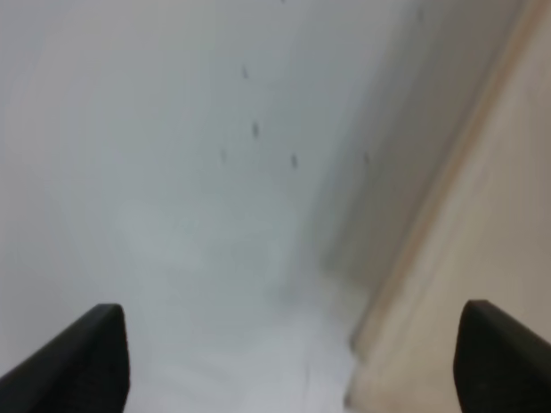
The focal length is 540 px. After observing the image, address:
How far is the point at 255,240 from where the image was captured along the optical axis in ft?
0.896

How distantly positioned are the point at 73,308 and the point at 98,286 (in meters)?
0.019

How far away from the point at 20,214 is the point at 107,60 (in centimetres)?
8.8

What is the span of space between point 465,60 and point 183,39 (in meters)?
0.123

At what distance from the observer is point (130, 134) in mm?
250

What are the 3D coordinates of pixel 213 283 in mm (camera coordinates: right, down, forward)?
(-32, 40, 281)

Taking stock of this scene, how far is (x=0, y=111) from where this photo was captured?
0.245 m

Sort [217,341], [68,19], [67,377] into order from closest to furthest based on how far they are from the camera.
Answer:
[67,377] → [68,19] → [217,341]

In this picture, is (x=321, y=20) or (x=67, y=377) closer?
(x=67, y=377)

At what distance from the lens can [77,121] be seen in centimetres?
24.7

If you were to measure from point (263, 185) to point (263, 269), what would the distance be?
0.046 m

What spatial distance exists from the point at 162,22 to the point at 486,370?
0.621ft

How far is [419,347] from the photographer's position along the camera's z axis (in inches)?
9.57

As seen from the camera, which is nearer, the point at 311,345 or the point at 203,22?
the point at 203,22

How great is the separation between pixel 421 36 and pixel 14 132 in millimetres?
187

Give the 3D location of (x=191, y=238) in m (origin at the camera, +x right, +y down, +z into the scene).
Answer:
(-0.042, 0.016, 0.271)

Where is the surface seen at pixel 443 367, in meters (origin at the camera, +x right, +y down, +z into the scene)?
(0.078, 0.074, 0.251)

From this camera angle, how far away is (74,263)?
275 millimetres

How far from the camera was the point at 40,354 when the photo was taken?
0.319ft

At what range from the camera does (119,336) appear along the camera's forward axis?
118mm

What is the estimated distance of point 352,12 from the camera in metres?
0.232

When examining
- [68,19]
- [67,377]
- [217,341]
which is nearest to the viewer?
[67,377]
